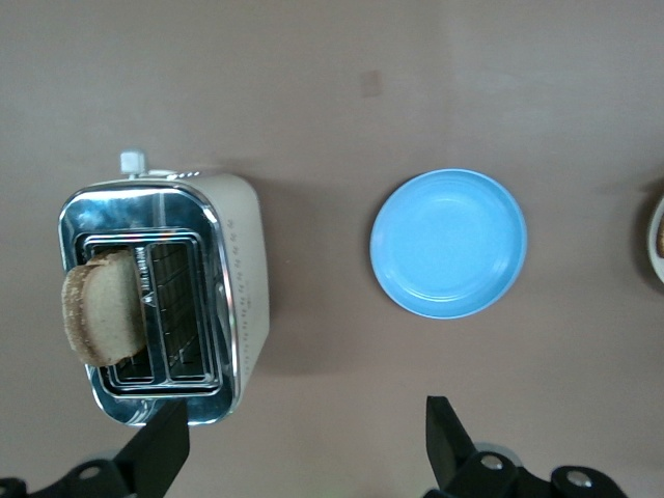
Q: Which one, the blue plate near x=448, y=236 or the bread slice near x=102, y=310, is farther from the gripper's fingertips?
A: the blue plate
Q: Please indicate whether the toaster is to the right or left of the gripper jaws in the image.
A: left
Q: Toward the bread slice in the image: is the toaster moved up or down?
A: down
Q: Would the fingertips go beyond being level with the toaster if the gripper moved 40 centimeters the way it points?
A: yes
